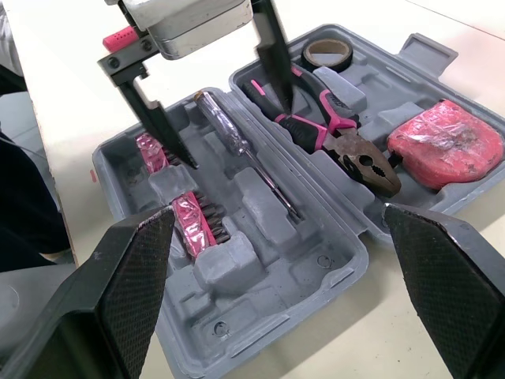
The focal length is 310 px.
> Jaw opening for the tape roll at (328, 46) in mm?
Best guess: 43 millimeters.
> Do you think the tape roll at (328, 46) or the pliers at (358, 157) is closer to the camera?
The pliers.
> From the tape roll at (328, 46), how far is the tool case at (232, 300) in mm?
Close to 231 millimeters.
